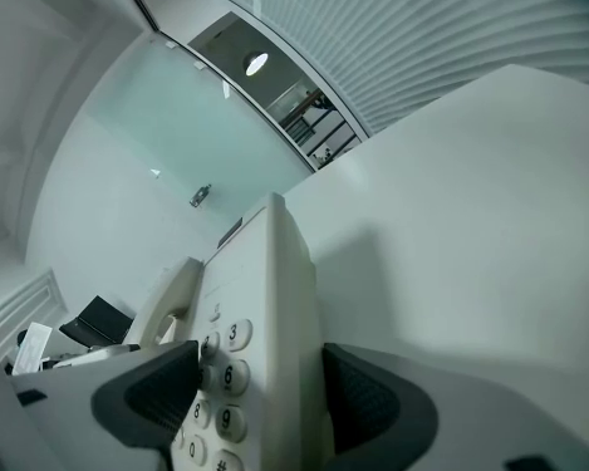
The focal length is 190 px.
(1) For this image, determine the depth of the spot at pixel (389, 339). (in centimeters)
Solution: Approximately 9.9 centimeters.
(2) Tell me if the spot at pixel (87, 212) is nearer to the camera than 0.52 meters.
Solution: no
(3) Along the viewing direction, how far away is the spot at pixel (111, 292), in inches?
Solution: It's 50.0 inches away.
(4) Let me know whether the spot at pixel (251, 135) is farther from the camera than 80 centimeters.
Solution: yes
